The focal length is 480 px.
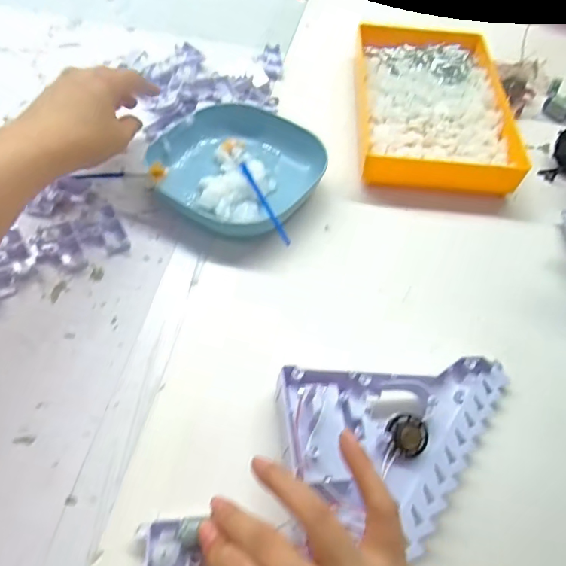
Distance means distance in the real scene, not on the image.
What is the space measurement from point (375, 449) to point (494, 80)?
0.421 m

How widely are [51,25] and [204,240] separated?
15.64 inches

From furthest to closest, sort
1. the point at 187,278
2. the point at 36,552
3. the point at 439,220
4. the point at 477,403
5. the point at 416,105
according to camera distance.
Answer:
the point at 416,105 → the point at 439,220 → the point at 187,278 → the point at 477,403 → the point at 36,552

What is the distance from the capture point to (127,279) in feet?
1.230

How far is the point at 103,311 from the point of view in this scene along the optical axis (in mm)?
357

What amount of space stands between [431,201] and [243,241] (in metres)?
0.184

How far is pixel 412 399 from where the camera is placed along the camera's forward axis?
0.318 metres

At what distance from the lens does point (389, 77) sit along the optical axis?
0.520m

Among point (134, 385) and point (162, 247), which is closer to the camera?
point (134, 385)

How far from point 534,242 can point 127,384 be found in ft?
1.151

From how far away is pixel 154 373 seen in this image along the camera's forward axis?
1.081 ft

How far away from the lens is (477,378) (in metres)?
0.334

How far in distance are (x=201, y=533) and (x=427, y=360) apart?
185mm

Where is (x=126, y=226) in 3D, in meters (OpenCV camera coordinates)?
(-0.130, -0.047, 0.401)

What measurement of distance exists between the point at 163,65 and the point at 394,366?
1.349 ft

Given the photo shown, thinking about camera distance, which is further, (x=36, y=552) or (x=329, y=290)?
(x=329, y=290)

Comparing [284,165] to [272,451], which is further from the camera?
[284,165]

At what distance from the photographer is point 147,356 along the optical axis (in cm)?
33.8

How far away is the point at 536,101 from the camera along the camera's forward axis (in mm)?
549

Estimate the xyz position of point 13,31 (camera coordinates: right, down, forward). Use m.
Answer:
(-0.322, -0.300, 0.578)

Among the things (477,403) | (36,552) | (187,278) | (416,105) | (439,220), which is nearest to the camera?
(36,552)

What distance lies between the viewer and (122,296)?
365 millimetres

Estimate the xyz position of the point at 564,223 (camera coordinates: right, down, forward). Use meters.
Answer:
(0.251, -0.053, 0.432)
